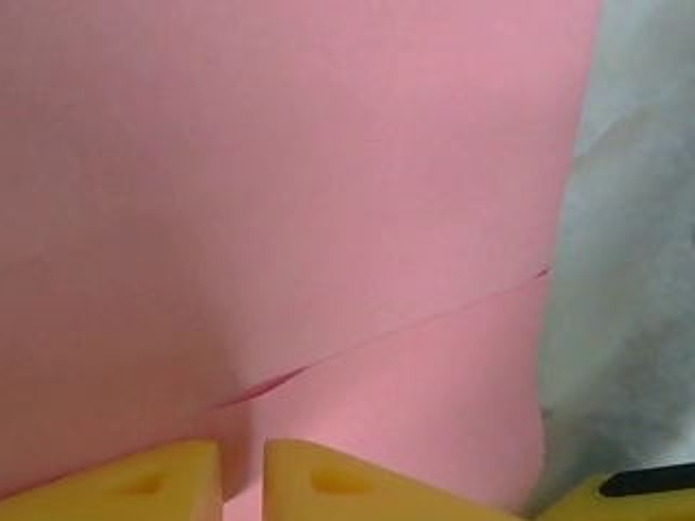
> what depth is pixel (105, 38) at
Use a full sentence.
The camera sees pixel (105, 38) at a depth of 6.4 cm.
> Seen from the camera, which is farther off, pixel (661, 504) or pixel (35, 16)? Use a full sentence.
Of the two, pixel (661, 504) and pixel (35, 16), the farther is pixel (661, 504).
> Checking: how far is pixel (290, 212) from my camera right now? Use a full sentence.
Pixel (290, 212) is at a depth of 8.8 cm.
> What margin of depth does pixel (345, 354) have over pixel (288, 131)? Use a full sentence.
Depth-wise, pixel (345, 354) exceeds pixel (288, 131) by 2.1 cm.
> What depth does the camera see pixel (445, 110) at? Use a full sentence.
Measured from the camera, pixel (445, 110) is 9.9 cm away.
